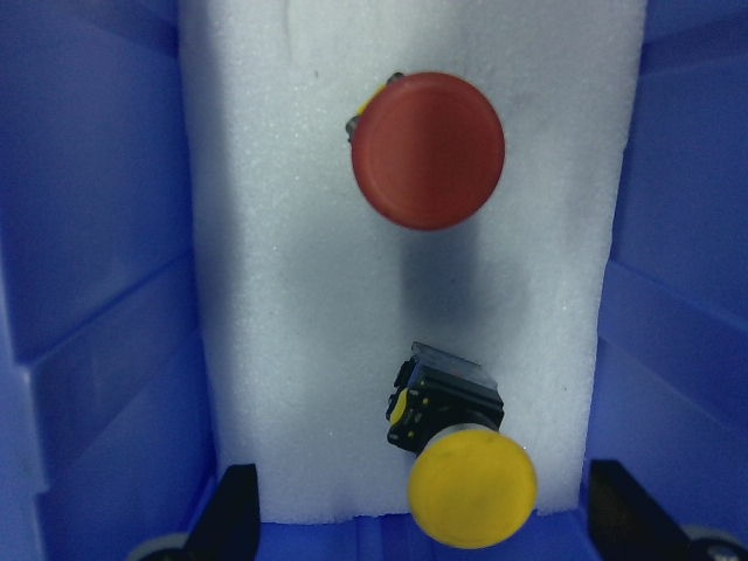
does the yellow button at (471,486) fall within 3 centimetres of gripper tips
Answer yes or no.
Yes
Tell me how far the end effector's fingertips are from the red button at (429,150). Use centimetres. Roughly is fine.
9 centimetres
